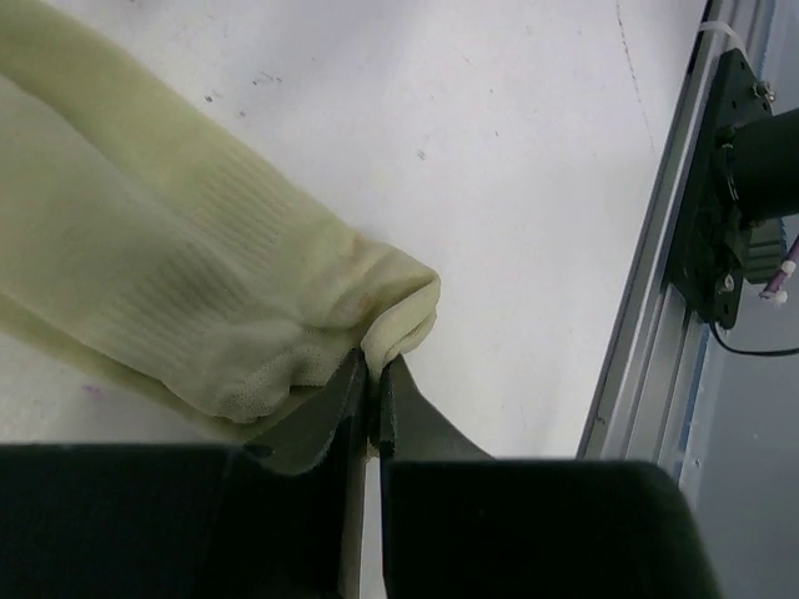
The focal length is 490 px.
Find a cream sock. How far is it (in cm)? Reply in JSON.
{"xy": [154, 240], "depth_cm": 11.7}
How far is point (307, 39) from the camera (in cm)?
16.4
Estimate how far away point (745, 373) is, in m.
0.321
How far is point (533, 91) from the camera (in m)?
0.229
